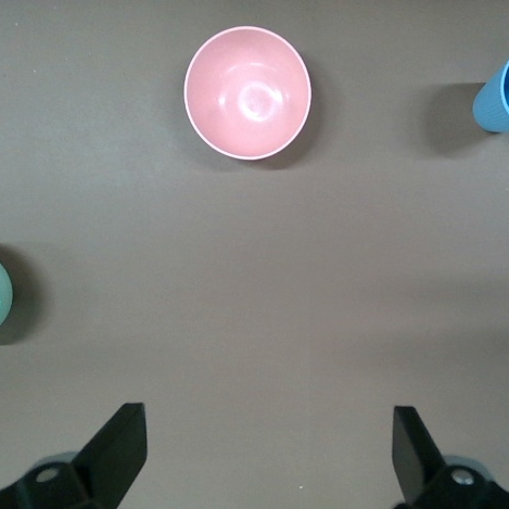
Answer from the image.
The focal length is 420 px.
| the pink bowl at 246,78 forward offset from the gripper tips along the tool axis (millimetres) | 341 |
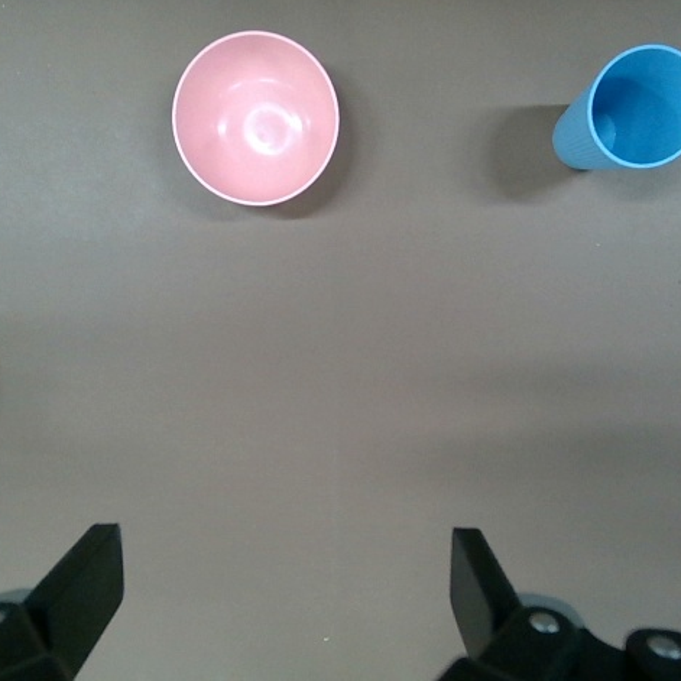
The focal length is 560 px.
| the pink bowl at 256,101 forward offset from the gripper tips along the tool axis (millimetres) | 347 |
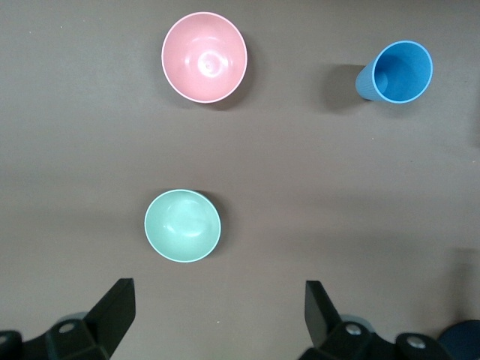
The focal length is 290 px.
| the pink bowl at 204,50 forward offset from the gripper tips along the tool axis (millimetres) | 353 |
